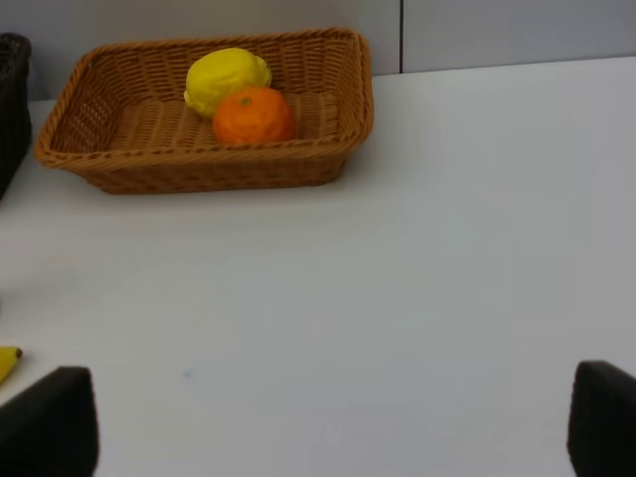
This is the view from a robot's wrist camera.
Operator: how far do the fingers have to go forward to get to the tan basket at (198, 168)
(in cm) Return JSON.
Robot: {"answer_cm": 42.0}
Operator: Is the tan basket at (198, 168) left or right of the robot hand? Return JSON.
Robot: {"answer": "left"}
